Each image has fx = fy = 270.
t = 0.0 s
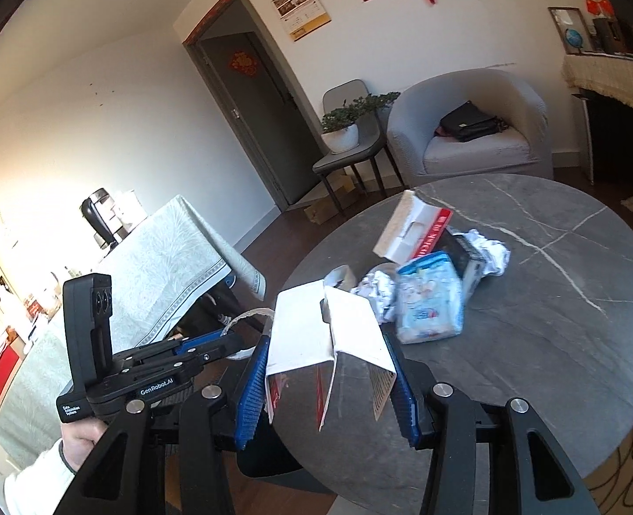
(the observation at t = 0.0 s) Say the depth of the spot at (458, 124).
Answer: Around 106.3 cm.
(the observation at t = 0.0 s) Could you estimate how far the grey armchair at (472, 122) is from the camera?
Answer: Around 100.0 cm.
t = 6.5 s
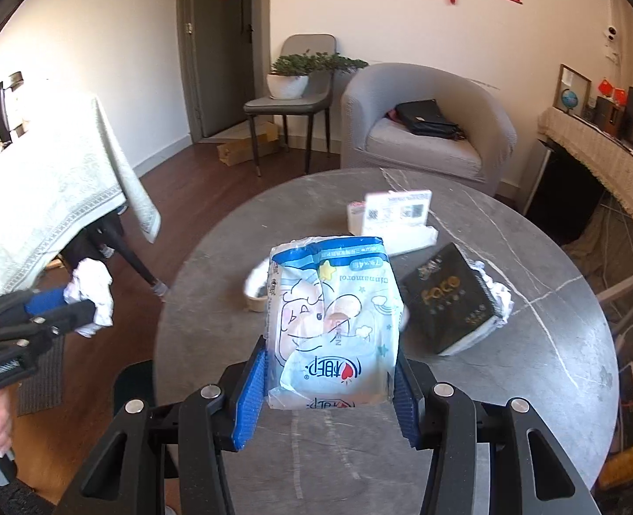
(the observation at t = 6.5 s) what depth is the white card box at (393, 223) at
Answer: Around 26.1 cm.
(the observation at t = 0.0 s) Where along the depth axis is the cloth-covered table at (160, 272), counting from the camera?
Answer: Around 67.8 cm.
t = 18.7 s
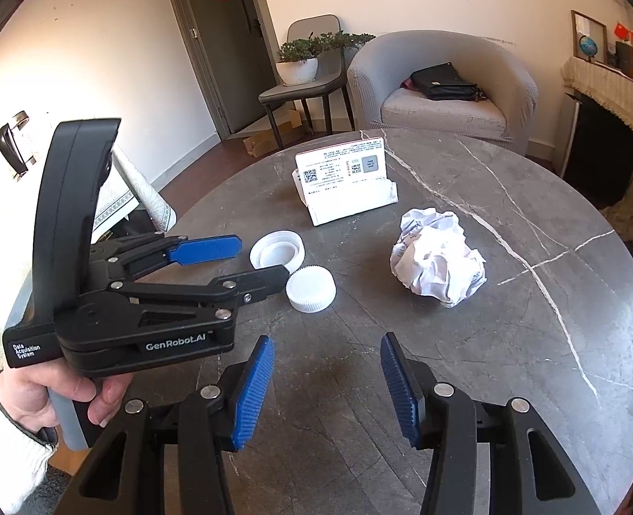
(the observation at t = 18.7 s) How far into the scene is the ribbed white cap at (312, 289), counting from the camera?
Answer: Around 16.6 cm.
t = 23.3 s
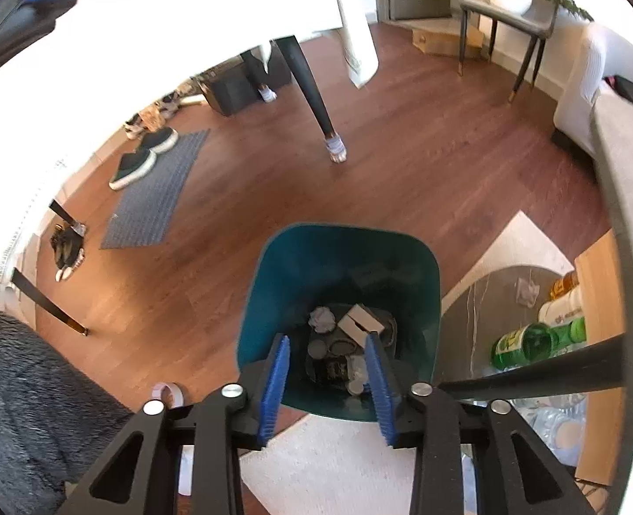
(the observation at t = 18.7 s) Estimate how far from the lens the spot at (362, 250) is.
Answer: Around 19.4 cm.
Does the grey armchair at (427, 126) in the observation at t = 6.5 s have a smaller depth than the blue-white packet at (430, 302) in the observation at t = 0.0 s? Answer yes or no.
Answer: No.
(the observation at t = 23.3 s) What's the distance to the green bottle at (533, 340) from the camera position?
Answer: Around 26.4 cm.
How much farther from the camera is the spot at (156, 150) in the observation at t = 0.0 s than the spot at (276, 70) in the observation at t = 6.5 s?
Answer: 63.2 cm.
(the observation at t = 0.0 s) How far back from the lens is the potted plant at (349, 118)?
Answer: Around 133.4 cm.
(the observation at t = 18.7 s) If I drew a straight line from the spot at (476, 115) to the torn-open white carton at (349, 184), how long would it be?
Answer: Around 88.5 cm.
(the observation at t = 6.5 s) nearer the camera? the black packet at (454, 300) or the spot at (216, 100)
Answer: The black packet at (454, 300).
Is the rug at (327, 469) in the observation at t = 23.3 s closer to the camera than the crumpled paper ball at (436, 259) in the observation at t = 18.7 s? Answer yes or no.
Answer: No.
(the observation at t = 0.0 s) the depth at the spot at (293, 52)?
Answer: Around 150.8 cm.
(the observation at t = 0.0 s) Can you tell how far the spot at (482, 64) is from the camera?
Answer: Around 101.2 cm.
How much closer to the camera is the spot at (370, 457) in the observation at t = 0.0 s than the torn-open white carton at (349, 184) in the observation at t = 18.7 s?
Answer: 7.5 cm.
